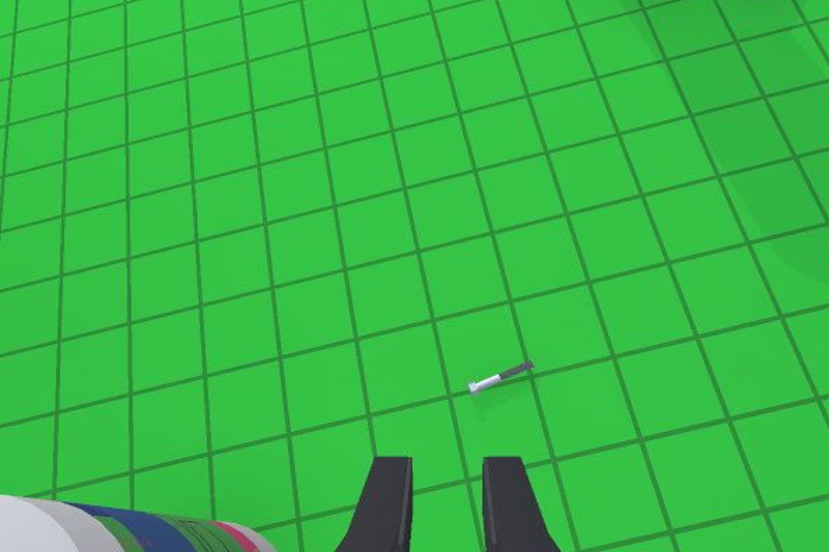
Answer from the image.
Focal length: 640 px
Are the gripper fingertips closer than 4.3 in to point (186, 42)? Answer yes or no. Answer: no
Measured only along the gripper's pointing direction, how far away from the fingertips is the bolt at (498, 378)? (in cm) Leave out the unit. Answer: 8.2
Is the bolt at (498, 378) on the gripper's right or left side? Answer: right
